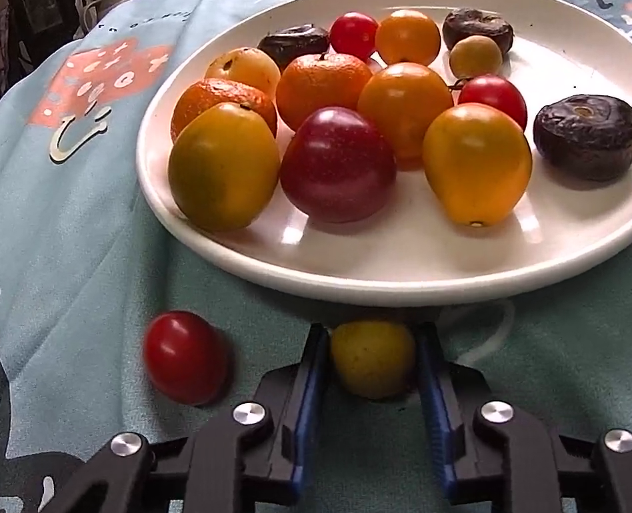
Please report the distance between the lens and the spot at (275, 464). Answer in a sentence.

I'd say 7.2 cm.

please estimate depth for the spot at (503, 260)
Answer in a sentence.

The camera is 12.0 cm from the spot at (503, 260).

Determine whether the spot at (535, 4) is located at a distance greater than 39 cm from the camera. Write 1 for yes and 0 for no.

0

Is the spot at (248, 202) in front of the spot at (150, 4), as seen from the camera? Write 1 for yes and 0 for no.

1

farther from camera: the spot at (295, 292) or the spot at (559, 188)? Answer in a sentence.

That would be the spot at (559, 188).

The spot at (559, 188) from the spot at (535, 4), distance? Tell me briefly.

Approximately 15.5 cm.

